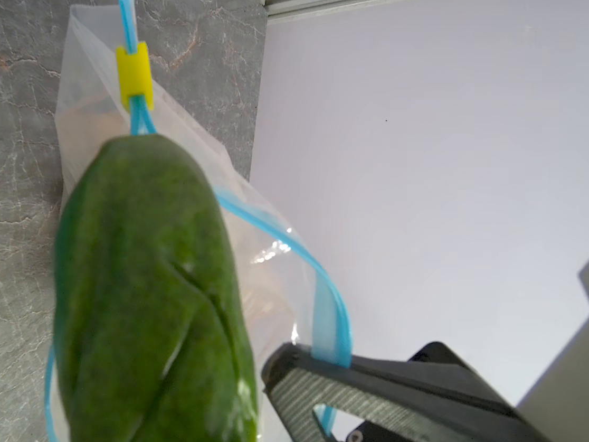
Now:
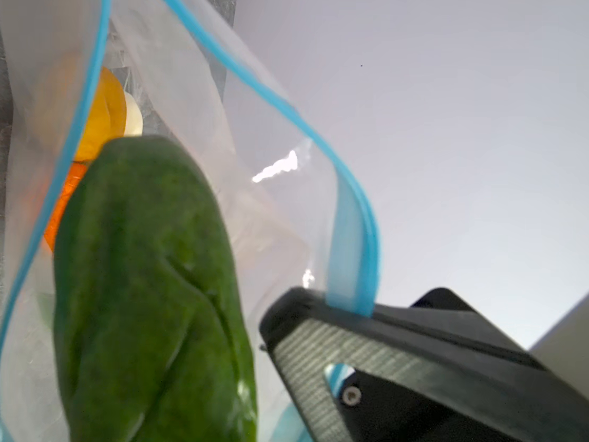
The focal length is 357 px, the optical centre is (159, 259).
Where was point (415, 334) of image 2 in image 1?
[387, 382]
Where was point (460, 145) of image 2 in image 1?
[495, 192]
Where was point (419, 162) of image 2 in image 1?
[454, 210]
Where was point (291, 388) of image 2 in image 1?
[287, 424]
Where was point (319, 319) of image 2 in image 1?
[304, 368]
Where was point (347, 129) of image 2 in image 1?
[376, 180]
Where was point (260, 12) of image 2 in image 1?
[285, 77]
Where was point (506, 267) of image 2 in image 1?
[561, 317]
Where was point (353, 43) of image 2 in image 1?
[376, 100]
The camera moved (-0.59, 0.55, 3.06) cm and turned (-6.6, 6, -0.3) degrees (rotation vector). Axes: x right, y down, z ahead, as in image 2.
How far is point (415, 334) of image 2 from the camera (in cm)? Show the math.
Match in image 1: (387, 382)
Lens distortion: small, but non-square pixels can throw off triangulation
Estimated depth ≈ 8.8 cm
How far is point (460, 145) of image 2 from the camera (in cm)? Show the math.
Match in image 1: (495, 192)
Lens distortion: small, but non-square pixels can throw off triangulation
Estimated depth ≈ 49.2 cm
